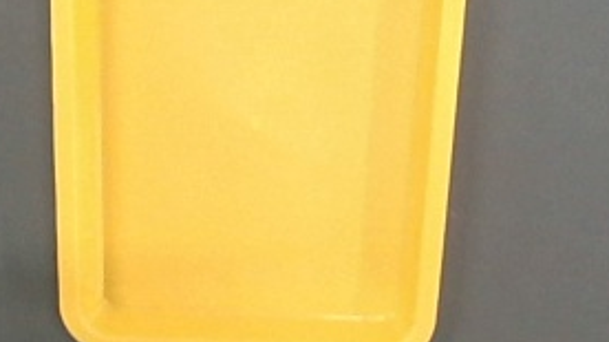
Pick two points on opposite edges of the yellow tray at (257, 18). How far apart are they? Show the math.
True size ≈ 26.6 cm
Opposite edges: (55, 102), (454, 122)
Size in pixels = √((454 - 55)² + (122 - 102)²) = 400 px
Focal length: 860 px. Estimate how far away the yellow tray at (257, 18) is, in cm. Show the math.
Distance from the camera = focal length · true size / size in pixels = 860 · 26.6 / 400 = 57.2 cm
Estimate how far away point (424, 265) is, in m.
0.600
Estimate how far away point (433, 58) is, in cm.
56.5
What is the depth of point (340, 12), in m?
0.576
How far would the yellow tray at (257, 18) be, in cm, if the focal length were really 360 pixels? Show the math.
Distance from the camera = focal length · true size / size in pixels = 360 · 26.6 / 400 = 23.9 cm
